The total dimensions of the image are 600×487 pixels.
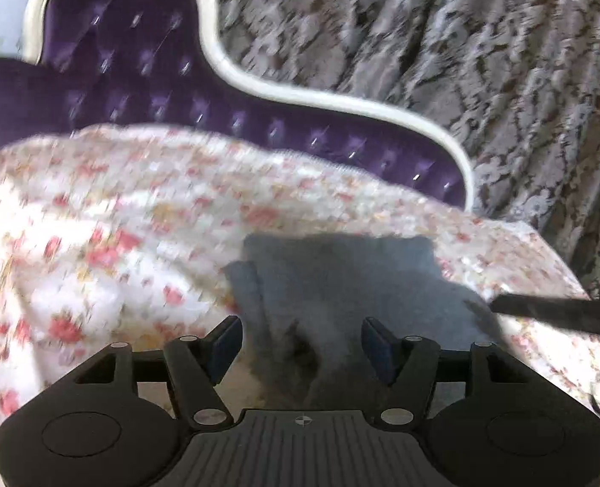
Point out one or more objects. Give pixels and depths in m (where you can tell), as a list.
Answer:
- small grey garment (345, 282)
- floral bedspread (107, 231): 0.213 m

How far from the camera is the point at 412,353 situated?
0.09 metres

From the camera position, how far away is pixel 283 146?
69.7 centimetres

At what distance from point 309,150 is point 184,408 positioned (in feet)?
2.26

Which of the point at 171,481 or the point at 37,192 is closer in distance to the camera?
the point at 171,481

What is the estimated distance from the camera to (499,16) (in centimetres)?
52.3

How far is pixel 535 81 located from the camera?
582 mm

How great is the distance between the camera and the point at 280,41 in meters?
0.64

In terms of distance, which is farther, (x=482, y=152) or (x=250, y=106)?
(x=482, y=152)

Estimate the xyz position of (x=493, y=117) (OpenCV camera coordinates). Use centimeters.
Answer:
(54.1, -35.6, 71.4)

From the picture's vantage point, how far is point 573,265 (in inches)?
25.81

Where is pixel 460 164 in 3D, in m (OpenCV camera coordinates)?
(0.429, -0.215, 0.753)

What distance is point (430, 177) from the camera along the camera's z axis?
0.74 m

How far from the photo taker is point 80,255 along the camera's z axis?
18.5 centimetres

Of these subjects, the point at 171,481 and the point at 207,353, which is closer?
the point at 171,481

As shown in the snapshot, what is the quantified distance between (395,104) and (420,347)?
742 millimetres

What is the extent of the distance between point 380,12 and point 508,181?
594 millimetres

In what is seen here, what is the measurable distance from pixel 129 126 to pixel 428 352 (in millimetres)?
718
